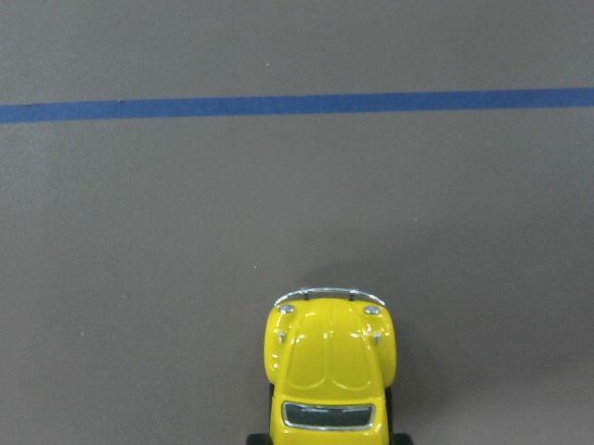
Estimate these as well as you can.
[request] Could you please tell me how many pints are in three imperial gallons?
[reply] There are 24 imperial pints in three imperial gallons.
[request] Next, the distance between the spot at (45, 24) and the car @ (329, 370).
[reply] 22.9 cm
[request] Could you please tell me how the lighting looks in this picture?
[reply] The lighting is soft and rather dim, with a few bright reflections on the glossy paint.
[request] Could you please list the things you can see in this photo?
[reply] I can see a yellow toy car and a blue stripe on a plain grey-brown surface.
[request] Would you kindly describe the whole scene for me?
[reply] A shiny yellow toy car sits on a plain grey-brown surface, cut off by the bottom edge of the photo. A straight blue stripe runs across the surface near the top. The rest of the surface looks mostly empty.
